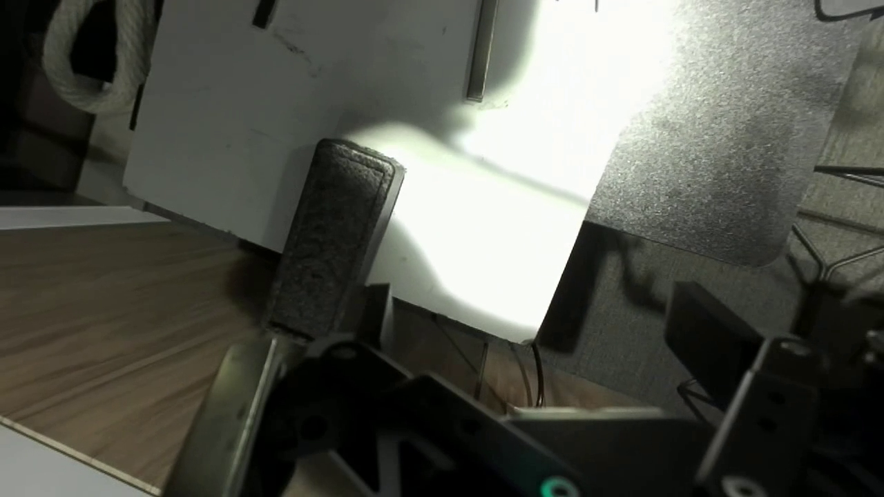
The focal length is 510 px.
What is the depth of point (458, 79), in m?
0.31
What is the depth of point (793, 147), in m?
0.35
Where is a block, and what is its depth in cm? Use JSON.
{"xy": [332, 234], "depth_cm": 30.3}
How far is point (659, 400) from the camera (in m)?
1.26
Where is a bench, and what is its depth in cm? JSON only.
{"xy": [207, 138], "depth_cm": 34.1}
